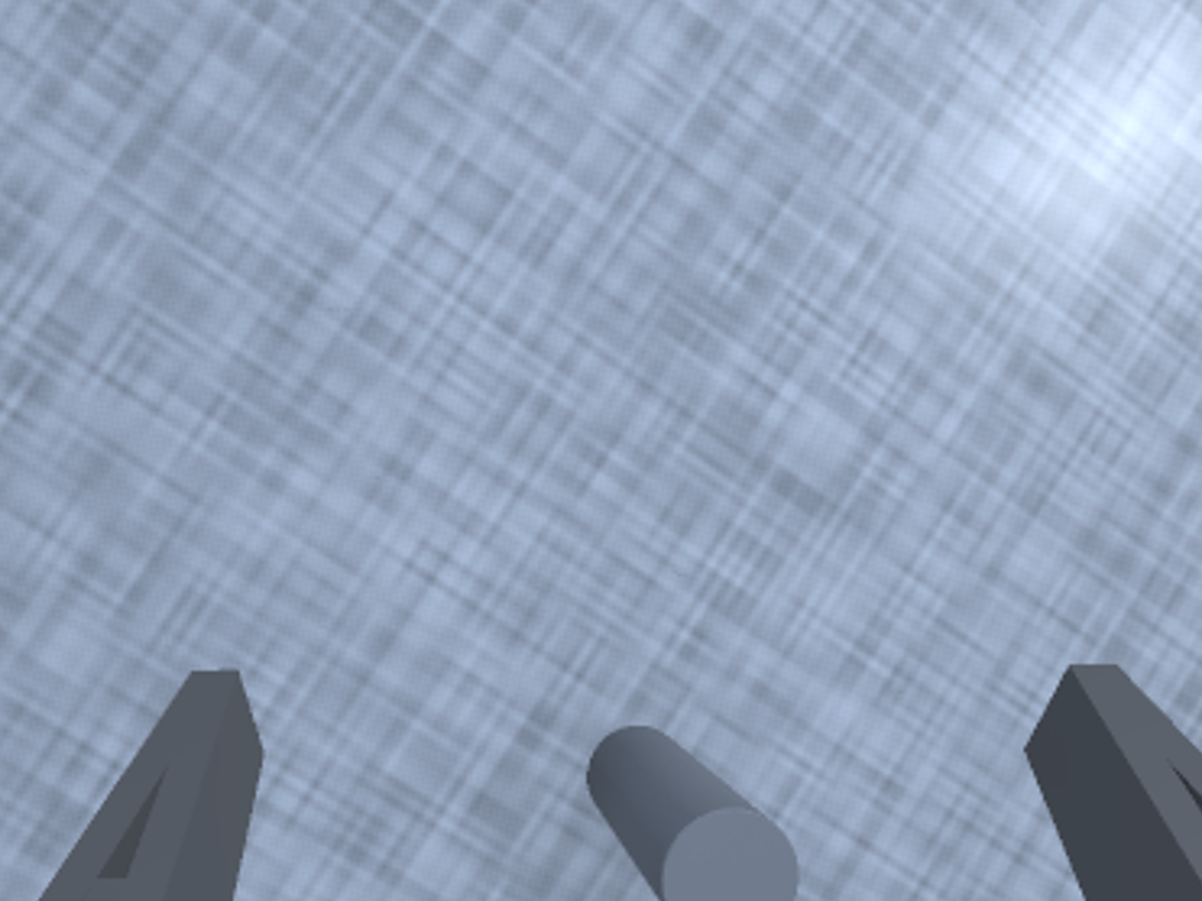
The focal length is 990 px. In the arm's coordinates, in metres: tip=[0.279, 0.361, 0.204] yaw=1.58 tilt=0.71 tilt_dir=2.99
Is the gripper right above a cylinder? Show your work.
Cylinder: pixel (694, 837)
Where the gripper would land if it went straight down: (496, 593)
Offset right in the picture ≈ 0.029 m
Offset up in the picture ≈ -0.038 m
Picture right, in the arm's axes = (cos(yaw), sin(yaw)) = (cos(1.58), sin(1.58)) = (-0.009, 1.000)
Picture up, in the arm's axes = (-sin(yaw), cos(yaw)) = (-1.000, -0.009)
Move = offset right × picture right + offset up × picture up = 0.029 × (-0.009, 1.000) + (-0.038) × (-1.000, -0.009) = (0.038, 0.029) m
Goal = tip + move = (0.279, 0.361) + (0.038, 0.029) = (0.317, 0.390) m
Distance to move = √(0.038² + 0.029²) = 0.048 m
Lined up (within 0.02 m)? 0.048 ≥ 0.02, so no
